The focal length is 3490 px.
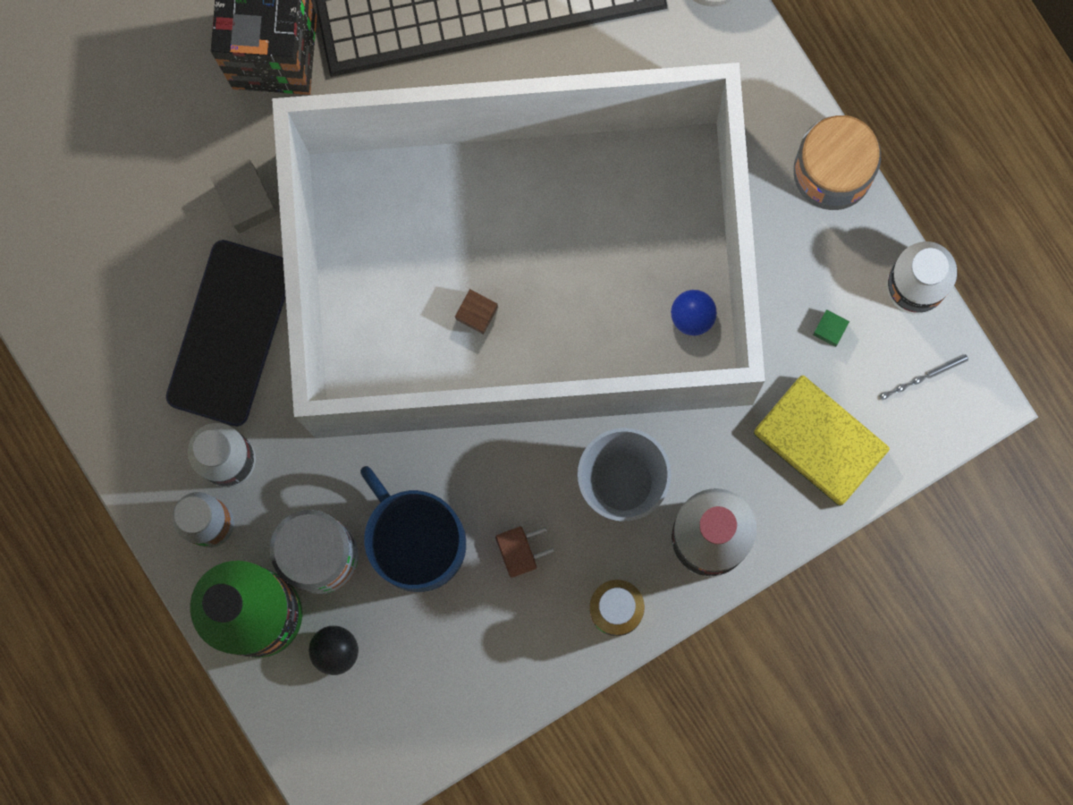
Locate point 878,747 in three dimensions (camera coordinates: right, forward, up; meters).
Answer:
(0.356, 3.624, -0.358)

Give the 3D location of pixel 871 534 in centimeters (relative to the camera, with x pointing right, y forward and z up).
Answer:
(35.0, 364.4, -13.8)

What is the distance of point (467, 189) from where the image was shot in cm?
304.1

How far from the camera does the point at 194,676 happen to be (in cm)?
364.3

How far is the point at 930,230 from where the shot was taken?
367.1 cm

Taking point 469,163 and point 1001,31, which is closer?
point 469,163

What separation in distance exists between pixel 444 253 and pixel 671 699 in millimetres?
773

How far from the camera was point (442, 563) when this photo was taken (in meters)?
3.011

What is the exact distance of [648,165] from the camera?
119.68 inches

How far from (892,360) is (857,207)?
0.450ft

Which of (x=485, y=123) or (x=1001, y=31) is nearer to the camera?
(x=485, y=123)

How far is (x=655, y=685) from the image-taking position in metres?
3.634

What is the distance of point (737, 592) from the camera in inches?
118.44

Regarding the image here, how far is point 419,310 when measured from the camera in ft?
9.947

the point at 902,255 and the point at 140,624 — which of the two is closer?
the point at 902,255

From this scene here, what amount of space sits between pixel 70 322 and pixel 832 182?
26.55 inches

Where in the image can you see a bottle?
(203,520)

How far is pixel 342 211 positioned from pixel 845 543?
2.753 feet
